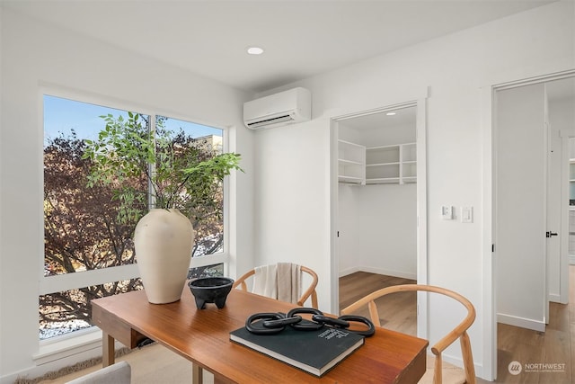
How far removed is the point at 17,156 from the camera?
7.37ft

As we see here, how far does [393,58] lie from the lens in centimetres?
282

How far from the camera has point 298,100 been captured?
322cm

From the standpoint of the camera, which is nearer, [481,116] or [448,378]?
[448,378]

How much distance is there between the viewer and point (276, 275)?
225cm

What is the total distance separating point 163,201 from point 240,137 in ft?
7.38

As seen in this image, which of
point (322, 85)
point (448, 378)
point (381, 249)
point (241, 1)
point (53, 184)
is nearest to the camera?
point (448, 378)

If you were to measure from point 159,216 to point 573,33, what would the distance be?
2678 millimetres

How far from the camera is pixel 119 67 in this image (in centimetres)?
276

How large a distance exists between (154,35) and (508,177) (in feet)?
11.7

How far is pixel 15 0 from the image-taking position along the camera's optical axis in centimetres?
210

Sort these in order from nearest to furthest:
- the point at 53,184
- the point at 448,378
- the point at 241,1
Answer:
the point at 448,378, the point at 241,1, the point at 53,184

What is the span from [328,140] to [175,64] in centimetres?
161

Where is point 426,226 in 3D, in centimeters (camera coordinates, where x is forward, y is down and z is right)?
(260, 27, 110)

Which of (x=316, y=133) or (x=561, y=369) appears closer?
(x=561, y=369)

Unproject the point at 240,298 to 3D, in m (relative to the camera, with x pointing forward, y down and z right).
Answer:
(1.56, 0.50, -0.22)

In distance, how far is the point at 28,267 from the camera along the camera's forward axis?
2285mm

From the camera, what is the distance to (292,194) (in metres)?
3.53

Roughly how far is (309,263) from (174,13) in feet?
8.03

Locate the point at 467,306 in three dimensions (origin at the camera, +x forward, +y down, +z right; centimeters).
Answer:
(149, 52, 82)

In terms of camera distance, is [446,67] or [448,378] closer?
[448,378]

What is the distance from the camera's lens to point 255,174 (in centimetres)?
389

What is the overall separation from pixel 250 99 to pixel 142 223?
269 cm
